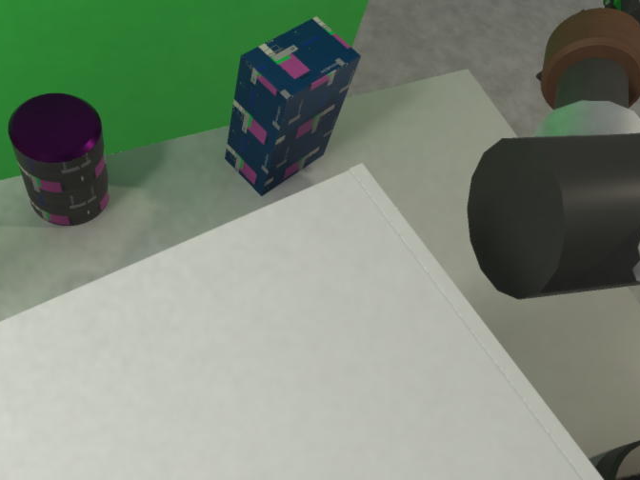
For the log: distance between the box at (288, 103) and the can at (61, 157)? 19.2 cm
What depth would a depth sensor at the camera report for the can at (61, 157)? 49.3 cm
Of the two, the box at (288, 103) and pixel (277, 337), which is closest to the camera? Pixel (277, 337)
